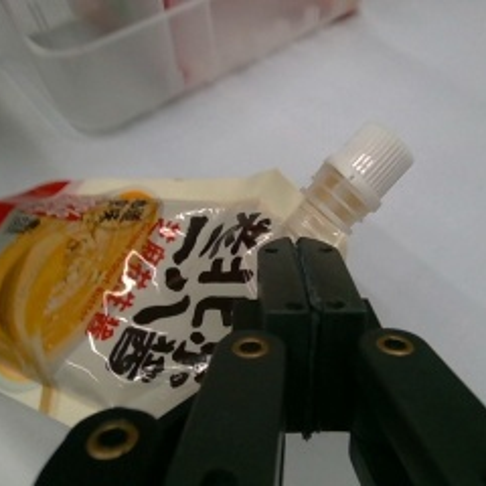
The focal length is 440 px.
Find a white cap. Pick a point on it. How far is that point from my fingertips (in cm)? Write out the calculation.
Where the fingertips would meet: at (291, 268), depth ≈ 11.2 cm
White cap: at (371, 160), depth ≈ 9.9 cm
Ahead = object depth - fingertip depth = 9.9 - 11.2 = -1.3 cm
Right of the fingertips ≈ 1.7 cm
Down from the fingertips ≈ -2.5 cm
Total distance = √(ahead² + right² + down²) = √((-1.3)² + 1.7² + (-2.5)²) = 3.3 cm
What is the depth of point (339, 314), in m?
0.076
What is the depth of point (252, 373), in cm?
6.4
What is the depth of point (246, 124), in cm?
23.0
